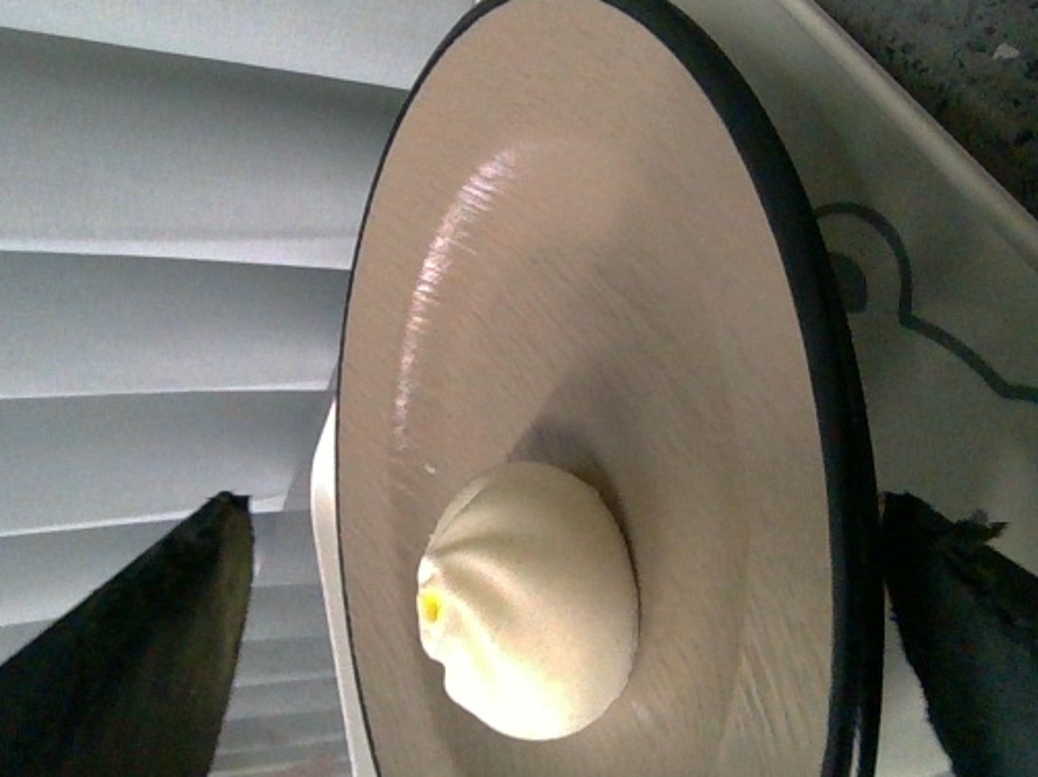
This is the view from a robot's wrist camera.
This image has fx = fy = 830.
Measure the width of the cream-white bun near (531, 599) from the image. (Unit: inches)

Maybe 2 inches.

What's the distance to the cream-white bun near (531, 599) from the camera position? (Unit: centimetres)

It's roughly 16 centimetres from the lens.

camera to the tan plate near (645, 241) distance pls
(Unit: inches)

About 7 inches from the camera.

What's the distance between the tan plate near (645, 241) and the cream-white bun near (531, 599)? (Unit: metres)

About 0.07 metres, straight-line.

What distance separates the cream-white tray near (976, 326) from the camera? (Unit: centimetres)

About 13 centimetres.

